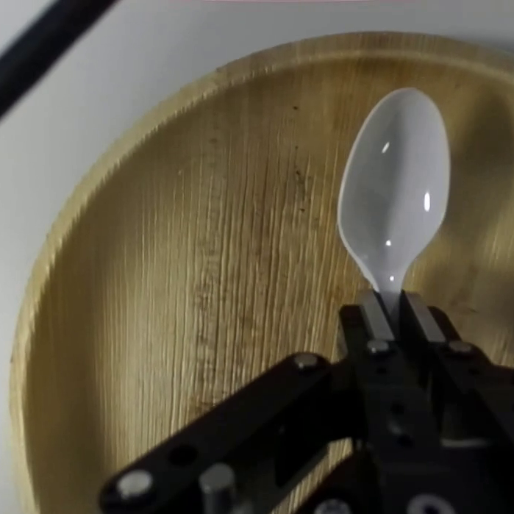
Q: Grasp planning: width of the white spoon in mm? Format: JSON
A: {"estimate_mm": 36}
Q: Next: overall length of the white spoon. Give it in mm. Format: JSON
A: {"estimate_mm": 63}
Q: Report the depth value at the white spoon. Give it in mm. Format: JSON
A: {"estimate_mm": 168}
